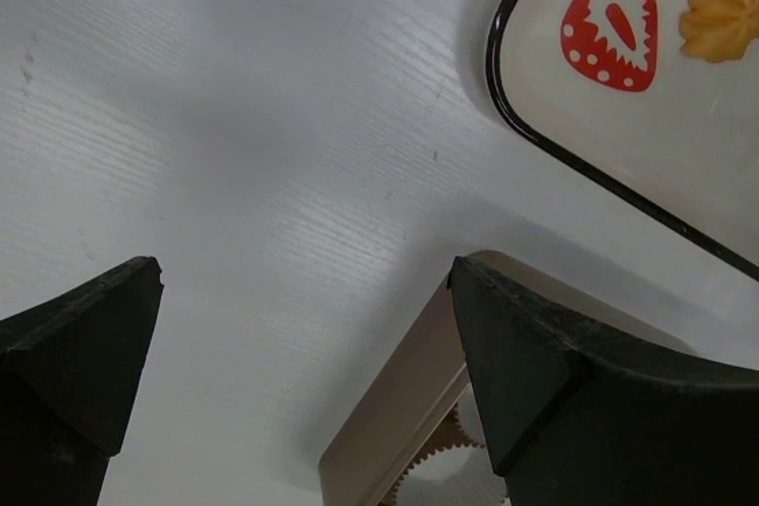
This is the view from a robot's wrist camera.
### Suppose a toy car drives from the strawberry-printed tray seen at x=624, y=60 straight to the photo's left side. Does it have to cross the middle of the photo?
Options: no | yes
yes

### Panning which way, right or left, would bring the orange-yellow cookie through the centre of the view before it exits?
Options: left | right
right

